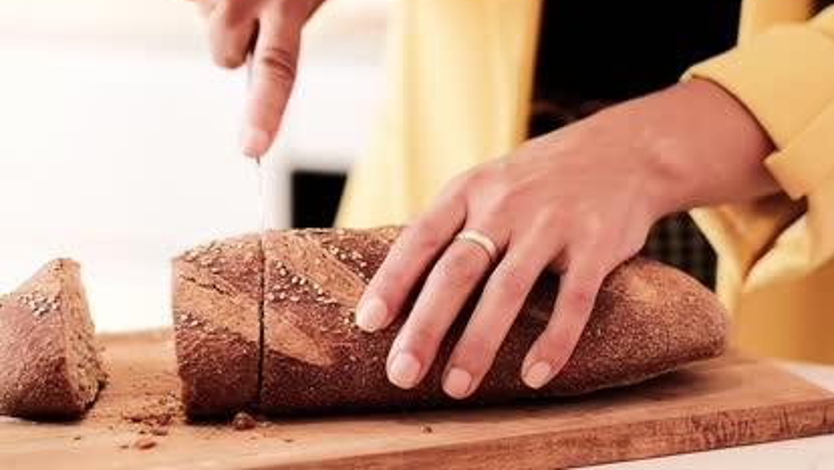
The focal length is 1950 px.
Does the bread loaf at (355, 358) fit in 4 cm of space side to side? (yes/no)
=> No.
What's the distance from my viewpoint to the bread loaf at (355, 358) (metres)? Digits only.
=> 0.855
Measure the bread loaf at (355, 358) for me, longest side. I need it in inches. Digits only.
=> 9.6
